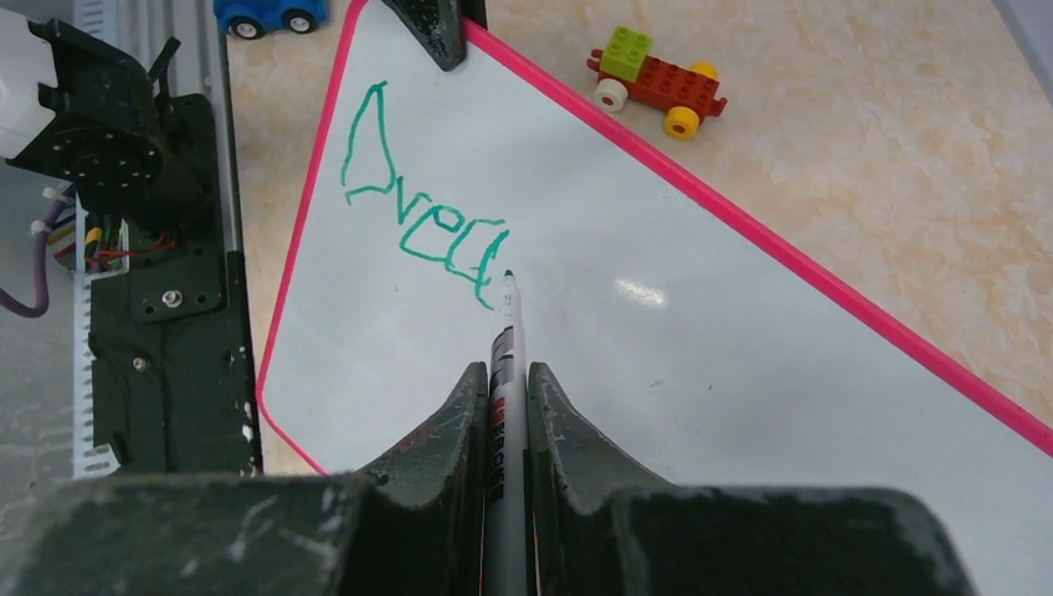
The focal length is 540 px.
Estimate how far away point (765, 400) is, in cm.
19.5
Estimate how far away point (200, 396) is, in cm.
39.9
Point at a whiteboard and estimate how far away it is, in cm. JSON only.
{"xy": [740, 371], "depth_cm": 19.5}
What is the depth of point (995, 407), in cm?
16.3
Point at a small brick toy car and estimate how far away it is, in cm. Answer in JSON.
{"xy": [641, 80], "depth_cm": 44.0}
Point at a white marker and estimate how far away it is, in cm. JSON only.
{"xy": [506, 543], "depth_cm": 9.4}
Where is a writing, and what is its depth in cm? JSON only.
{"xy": [443, 239], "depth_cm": 23.7}
